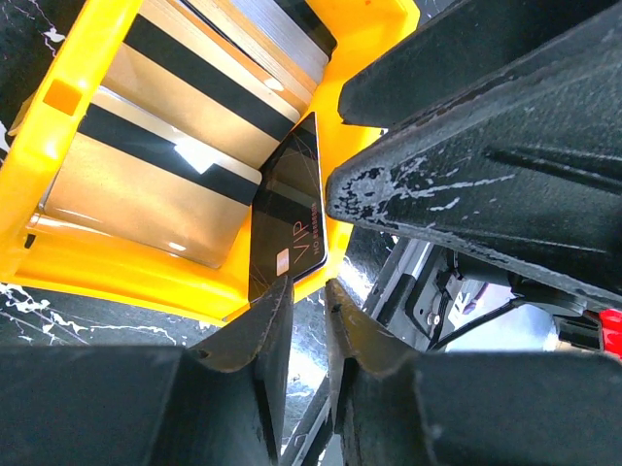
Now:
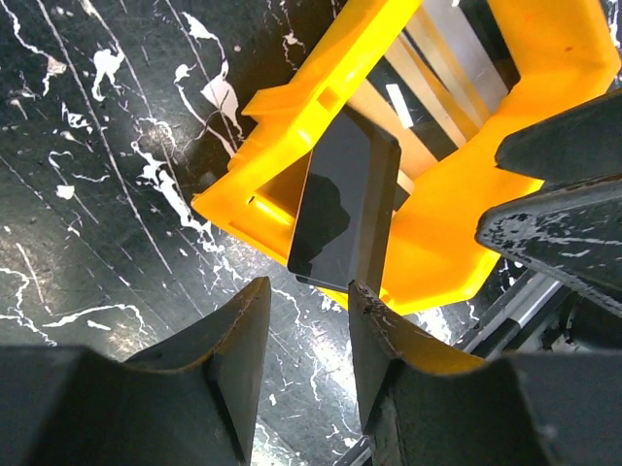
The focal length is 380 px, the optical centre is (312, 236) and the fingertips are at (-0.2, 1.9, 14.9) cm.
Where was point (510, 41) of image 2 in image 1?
[314, 5]
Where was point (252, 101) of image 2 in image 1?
[16, 118]
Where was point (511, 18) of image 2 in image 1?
out of view
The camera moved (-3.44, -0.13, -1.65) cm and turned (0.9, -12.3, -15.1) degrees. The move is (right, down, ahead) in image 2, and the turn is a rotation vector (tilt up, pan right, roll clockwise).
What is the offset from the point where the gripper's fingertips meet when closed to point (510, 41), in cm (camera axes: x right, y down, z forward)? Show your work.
In image 1: (314, 5)
Lens distortion: small
Corrected for the turn = (314, 5) rotated by (-0.9, 12.3, 15.1) degrees = (458, 23)
Disparity in x = 458 - 510 = -52 px
Pixels from centre = 458 - 312 = 146 px
Depth = (focal length · move right - pixels from centre · move ahead) / disparity = (380 · (-3.44) - 146 · (-1.65)) / (-52) = (-1307.2 - (-240.9)) / (-52) = -1066.3 / (-52) = 20.5 cm
Right of the camera ≈ 10.8 cm
Down from the camera ≈ -10.7 cm
From the fingertips = (right, down, depth) - fingertips = (10.8, -10.7, 20.5) - (-0.2, 1.9, 14.9) = (11.0, -12.6, 5.6) cm
If I closed now, would that point be between the fingertips? no
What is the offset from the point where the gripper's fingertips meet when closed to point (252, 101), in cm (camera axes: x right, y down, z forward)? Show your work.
In image 1: (16, 118)
Lens distortion: small
Corrected for the turn = (16, 118) rotated by (-0.9, 12.3, 15.1) degrees = (163, 84)
Disparity in x = 163 - 252 = -89 px
Pixels from centre = 163 - 312 = -149 px
Depth = (focal length · move right - pixels from centre · move ahead) / disparity = (380 · (-3.44) - (-149) · (-1.65)) / (-89) = (-1307.2 - 245.85) / (-89) = -1553.05 / (-89) = 17.4 cm
Right of the camera = (x - centre x) · depth / focal length = (252 - 312) · 17.4 / 380 = -2.7 cm
Down from the camera = (y - centre y) · depth / focal length = (101 - 236) · 17.4 / 380 = -6.2 cm
From the fingertips = (right, down, depth) - fingertips = (-2.7, -6.2, 17.4) - (-0.2, 1.9, 14.9) = (-2.5, -8.1, 2.5) cm
If I closed now, would that point be between the fingertips? no
